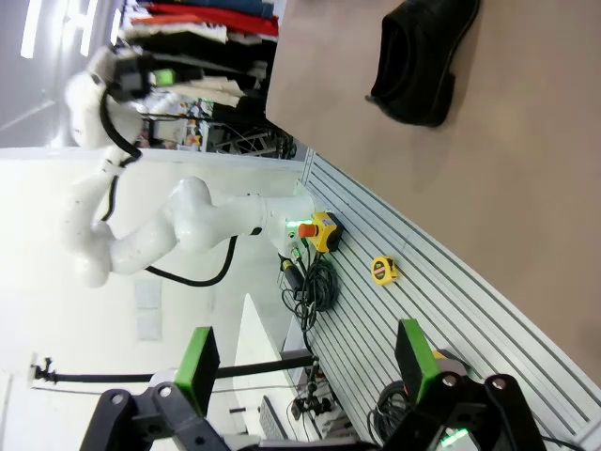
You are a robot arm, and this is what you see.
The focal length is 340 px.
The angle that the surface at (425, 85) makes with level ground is 88 degrees.
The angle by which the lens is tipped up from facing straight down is 66 degrees.
